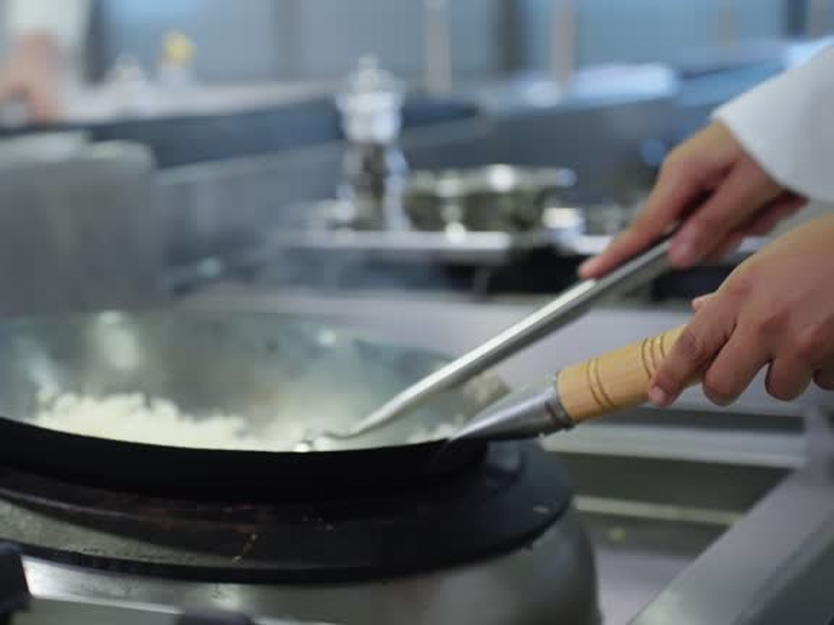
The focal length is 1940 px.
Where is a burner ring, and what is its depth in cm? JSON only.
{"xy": [207, 524], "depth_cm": 99.8}
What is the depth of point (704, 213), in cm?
121.2
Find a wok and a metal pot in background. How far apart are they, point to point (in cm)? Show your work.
Wok: at (201, 389), depth: about 124.6 cm
Metal pot in background: at (484, 197), depth: about 192.2 cm
Offset across the image: about 30.1 cm
Depth offset = 192.2 - 124.6 = 67.6 cm
Total distance = sqrt(offset across the image^2 + depth offset^2) = sqrt(30.1^2 + 67.6^2) = 74.0 cm
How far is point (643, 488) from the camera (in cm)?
132.6
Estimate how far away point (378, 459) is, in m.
1.009
